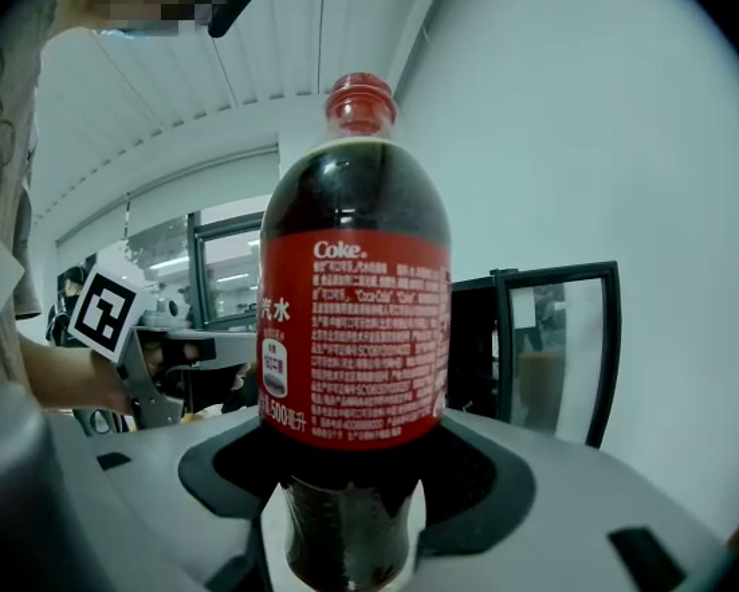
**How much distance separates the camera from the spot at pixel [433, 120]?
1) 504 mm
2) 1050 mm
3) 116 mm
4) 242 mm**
2

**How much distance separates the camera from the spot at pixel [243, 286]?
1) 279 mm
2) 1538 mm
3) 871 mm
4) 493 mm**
2

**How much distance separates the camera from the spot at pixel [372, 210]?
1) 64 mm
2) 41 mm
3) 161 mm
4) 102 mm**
1

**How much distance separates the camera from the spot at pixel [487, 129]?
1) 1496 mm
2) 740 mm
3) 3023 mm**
2

